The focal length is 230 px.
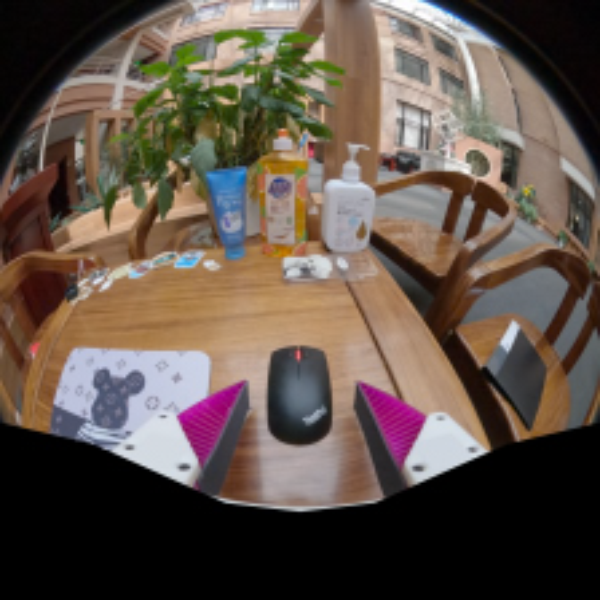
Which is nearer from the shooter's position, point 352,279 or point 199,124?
point 352,279

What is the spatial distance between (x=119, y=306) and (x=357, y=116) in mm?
1507

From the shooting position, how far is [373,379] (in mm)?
222

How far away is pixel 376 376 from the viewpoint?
0.224 metres

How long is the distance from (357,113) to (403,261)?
1012 millimetres

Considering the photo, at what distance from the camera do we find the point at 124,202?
1.464 m

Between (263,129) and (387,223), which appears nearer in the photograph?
(263,129)

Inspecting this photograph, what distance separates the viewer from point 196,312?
29.6 cm

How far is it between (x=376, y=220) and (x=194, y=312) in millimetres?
1016

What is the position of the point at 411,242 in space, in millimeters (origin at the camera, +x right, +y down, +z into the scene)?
(468, -240, 893)

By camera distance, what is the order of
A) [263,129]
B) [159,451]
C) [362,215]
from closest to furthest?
[159,451], [362,215], [263,129]

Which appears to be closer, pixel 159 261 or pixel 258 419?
pixel 258 419

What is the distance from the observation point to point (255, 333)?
270 millimetres

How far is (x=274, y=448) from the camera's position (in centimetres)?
16.6

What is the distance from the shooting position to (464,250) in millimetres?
564

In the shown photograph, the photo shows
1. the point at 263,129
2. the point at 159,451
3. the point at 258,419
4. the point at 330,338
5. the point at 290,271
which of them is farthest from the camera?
the point at 263,129

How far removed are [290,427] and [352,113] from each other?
1544 millimetres

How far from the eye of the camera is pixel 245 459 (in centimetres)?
15.6

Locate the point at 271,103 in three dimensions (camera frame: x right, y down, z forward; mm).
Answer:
(-81, -560, 485)

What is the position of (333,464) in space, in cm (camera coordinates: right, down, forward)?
(2.7, 13.5, 15.4)

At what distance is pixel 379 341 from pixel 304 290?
13.1 centimetres

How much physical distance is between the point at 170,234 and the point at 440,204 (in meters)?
3.850

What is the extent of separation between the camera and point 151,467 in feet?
0.180
